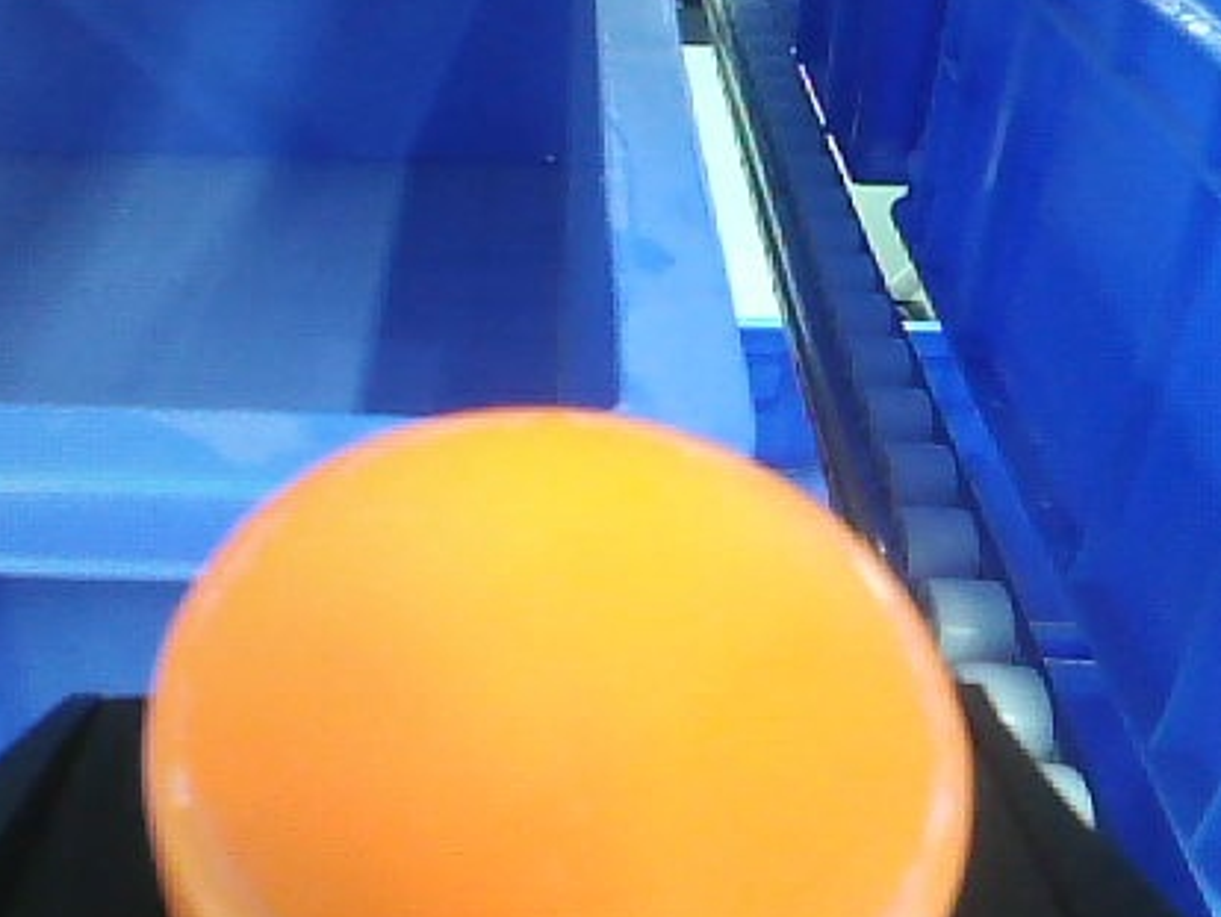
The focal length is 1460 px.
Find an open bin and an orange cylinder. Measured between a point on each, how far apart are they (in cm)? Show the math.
Open bin: pixel (122, 172), depth ≈ 60.2 cm
Orange cylinder: pixel (558, 726), depth ≈ 7.6 cm
Difference across the image ≈ 18.5 cm
Depth difference = 60.2 - 7.6 = 52.6 cm
Distance = √(difference across the image² + depth difference²) = √(18.5² + 52.6²) = 55.8 cm
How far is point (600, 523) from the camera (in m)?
0.086
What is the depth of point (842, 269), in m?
0.582
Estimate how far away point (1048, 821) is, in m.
0.090
